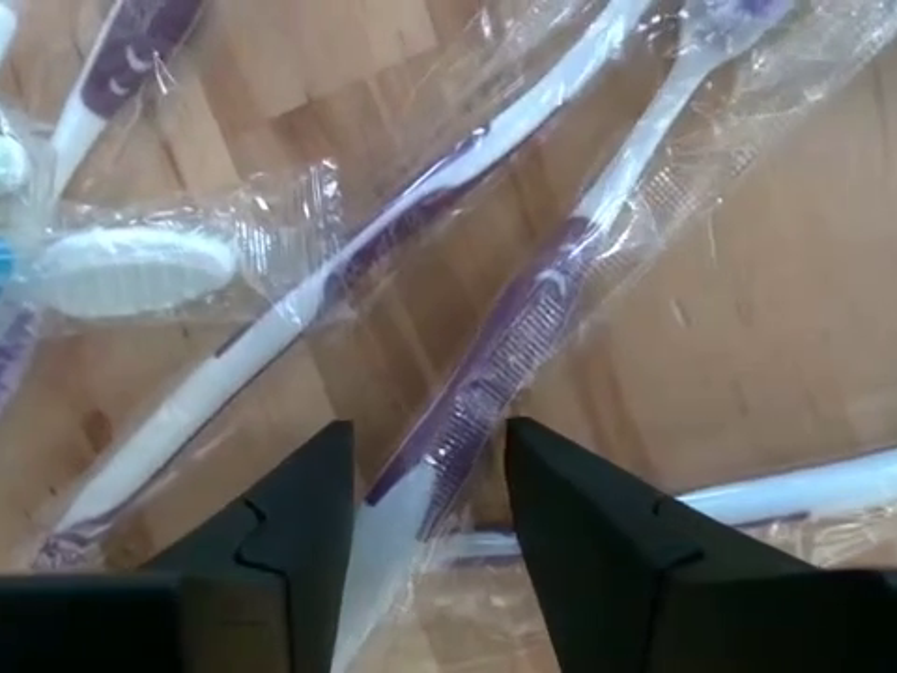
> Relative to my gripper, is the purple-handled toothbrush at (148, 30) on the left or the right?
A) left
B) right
A
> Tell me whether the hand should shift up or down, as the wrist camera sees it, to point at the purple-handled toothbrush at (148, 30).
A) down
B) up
B
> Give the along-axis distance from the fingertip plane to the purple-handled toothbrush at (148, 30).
0.020 m
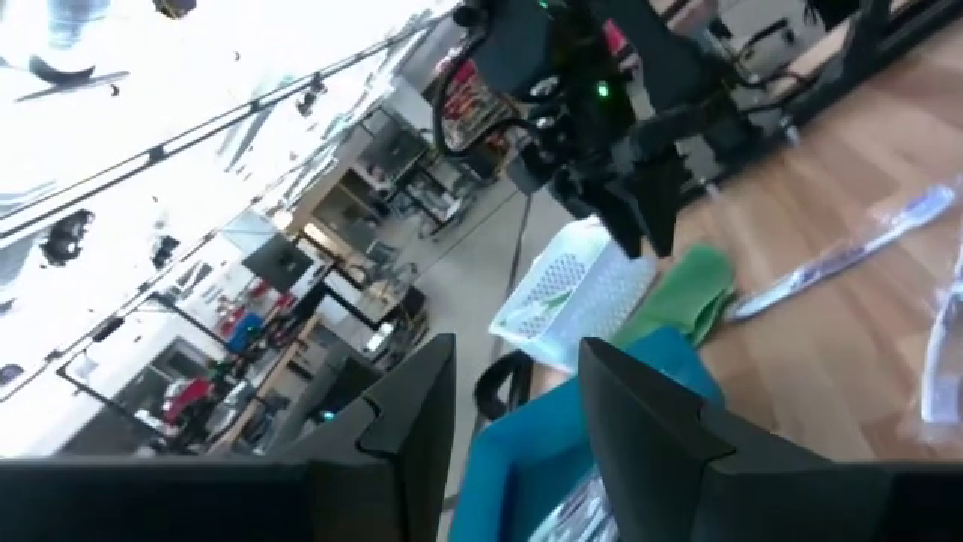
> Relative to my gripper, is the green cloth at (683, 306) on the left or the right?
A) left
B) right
B
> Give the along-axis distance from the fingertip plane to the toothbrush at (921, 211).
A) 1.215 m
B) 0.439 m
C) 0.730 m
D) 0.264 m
D
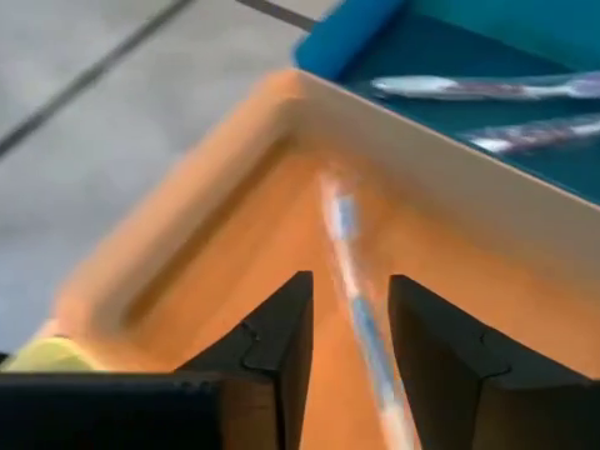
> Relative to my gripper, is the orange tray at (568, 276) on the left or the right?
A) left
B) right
B
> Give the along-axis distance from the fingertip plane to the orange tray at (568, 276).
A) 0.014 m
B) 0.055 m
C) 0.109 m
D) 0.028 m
C
